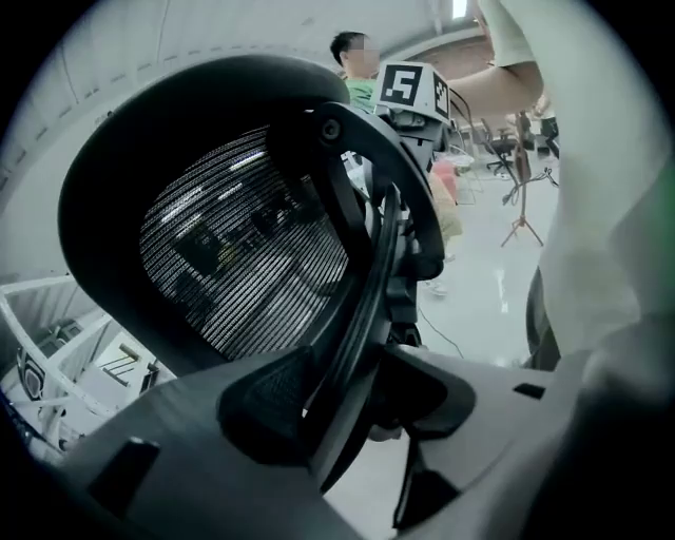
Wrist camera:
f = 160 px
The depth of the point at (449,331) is 91.4 centimeters.
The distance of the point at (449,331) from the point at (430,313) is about 19.8 centimeters.
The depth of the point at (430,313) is 108.0 centimeters.
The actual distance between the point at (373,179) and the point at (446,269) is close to 134.8 centimeters.
